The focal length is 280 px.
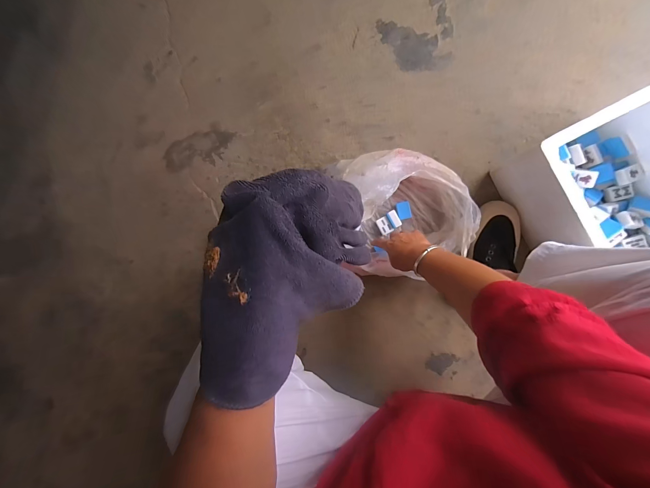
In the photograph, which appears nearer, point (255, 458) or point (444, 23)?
point (255, 458)

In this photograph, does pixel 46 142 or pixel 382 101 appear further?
pixel 46 142

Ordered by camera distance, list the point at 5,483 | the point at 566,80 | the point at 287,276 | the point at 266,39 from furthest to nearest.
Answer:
the point at 5,483 → the point at 266,39 → the point at 566,80 → the point at 287,276

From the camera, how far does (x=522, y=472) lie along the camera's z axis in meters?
0.174

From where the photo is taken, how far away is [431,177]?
21.80 inches

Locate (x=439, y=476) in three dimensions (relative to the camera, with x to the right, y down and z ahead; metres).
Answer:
(0.084, 0.171, 0.208)

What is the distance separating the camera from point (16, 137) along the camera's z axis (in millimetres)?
815

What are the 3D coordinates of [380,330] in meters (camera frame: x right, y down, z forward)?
(0.137, 0.213, 0.694)

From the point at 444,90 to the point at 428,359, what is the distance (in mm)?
637

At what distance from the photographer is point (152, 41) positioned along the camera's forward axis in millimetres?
735

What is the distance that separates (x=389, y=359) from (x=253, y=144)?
2.092ft

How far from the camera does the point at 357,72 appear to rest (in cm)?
66.8

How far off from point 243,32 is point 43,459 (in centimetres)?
131.5

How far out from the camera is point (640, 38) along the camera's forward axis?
1.902 ft

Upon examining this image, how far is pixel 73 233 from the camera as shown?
795 mm

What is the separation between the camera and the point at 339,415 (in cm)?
35.5

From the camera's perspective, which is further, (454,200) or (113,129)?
(113,129)

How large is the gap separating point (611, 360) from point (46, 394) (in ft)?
4.001

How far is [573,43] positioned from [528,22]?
0.342ft

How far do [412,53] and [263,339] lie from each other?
73.8 centimetres

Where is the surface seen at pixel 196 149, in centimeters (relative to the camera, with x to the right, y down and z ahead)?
(-34.1, -25.0, 74.6)

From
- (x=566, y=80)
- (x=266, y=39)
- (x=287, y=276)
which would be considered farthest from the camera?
(x=266, y=39)

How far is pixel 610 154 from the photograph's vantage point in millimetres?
537
